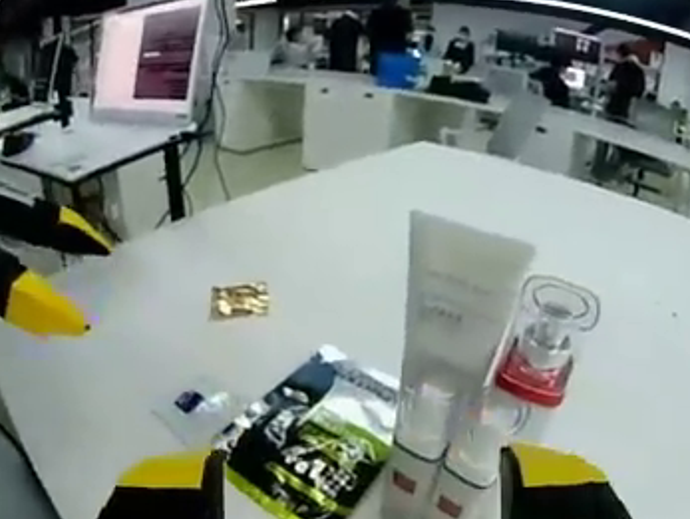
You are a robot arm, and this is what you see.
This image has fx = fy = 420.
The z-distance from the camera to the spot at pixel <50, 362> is 34 centimetres.
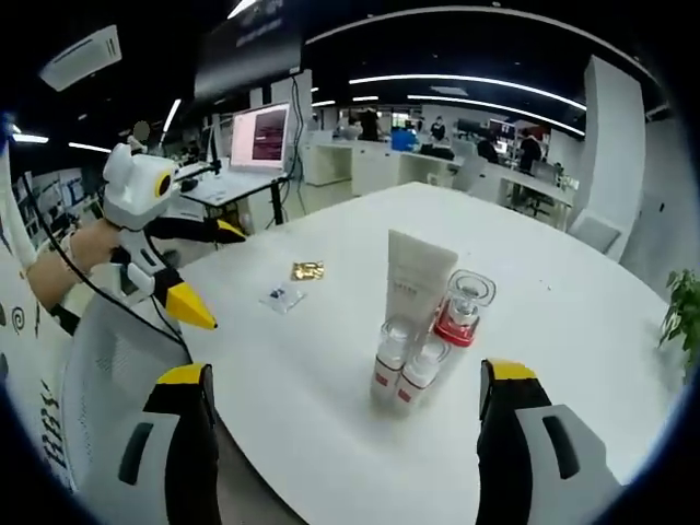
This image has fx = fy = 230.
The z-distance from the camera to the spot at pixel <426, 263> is 17 centimetres.
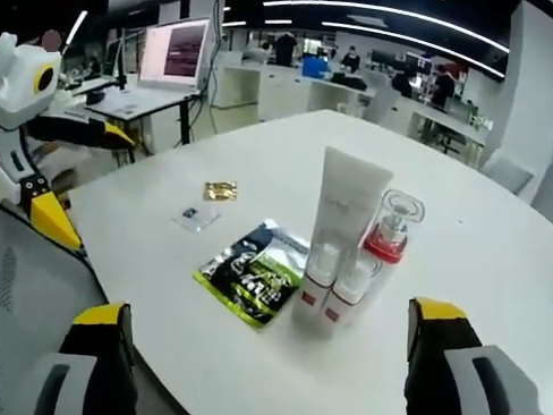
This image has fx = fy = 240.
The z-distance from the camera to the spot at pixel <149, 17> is 307 centimetres.
